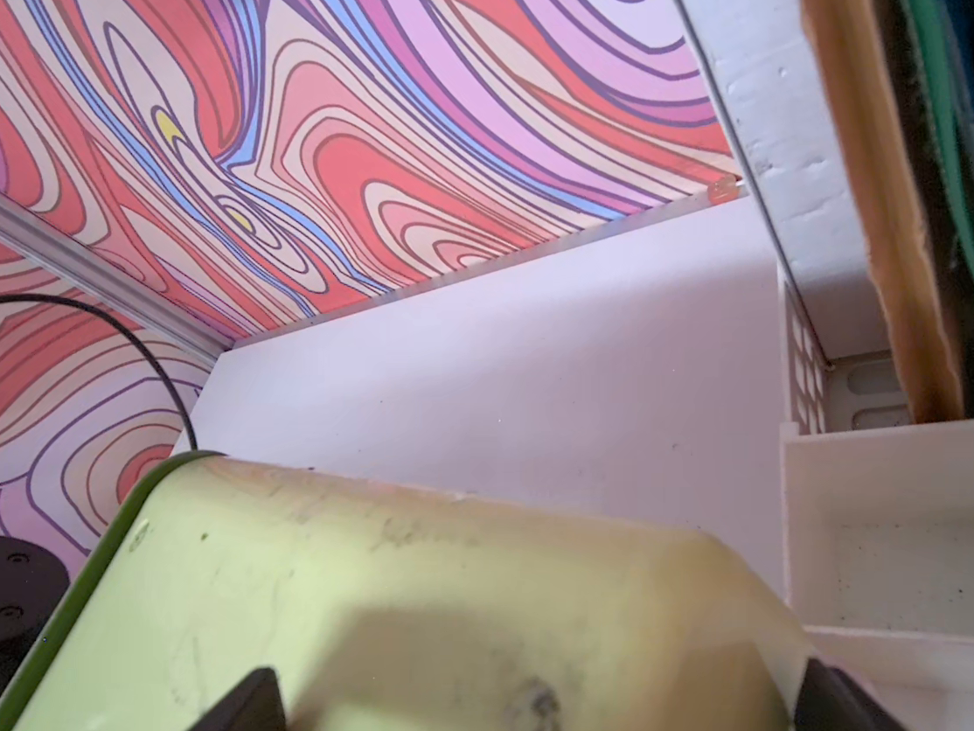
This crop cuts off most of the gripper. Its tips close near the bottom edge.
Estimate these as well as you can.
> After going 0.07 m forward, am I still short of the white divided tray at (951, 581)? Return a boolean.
True
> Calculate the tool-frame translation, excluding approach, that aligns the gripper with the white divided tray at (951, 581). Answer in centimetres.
15.9 cm right and 9.0 cm down.
